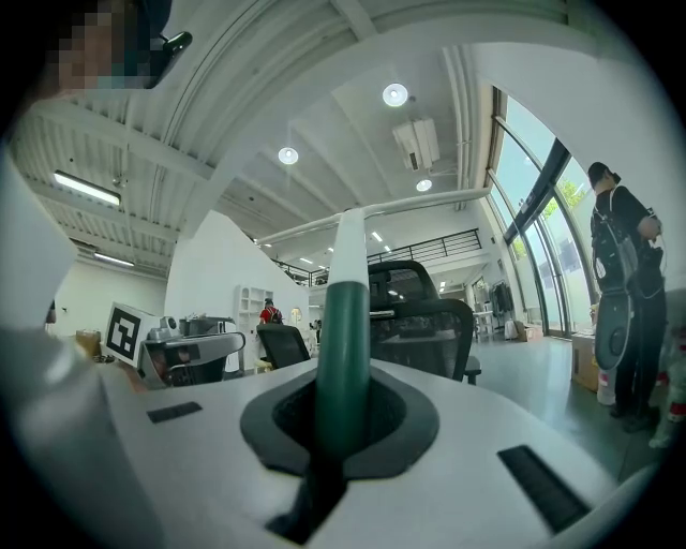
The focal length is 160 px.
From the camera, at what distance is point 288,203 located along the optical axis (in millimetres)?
5255

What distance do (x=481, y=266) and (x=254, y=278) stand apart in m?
6.599

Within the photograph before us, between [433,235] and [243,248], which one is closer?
[243,248]

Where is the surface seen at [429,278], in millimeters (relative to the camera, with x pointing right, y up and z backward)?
(276, -6, -504)

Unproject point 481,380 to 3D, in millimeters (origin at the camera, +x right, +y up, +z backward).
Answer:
(1736, -1328, -1494)

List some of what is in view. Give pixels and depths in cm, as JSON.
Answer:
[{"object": "dark green handle", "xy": [344, 321], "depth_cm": 7.8}]

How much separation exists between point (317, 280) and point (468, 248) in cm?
573.5

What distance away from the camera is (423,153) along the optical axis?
3299 mm

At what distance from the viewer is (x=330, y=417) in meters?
0.059

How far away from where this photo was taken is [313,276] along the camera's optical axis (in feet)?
22.896

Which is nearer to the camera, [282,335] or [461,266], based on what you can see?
[282,335]

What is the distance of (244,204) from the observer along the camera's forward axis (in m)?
4.988

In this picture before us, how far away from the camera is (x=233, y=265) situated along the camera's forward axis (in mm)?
3330

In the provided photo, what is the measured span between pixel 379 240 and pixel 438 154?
3388 mm

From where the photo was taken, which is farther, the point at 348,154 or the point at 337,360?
the point at 348,154

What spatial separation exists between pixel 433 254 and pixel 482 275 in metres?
1.795

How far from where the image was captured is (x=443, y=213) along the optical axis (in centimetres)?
474.6

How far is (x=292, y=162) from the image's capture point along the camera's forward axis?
136.04 inches
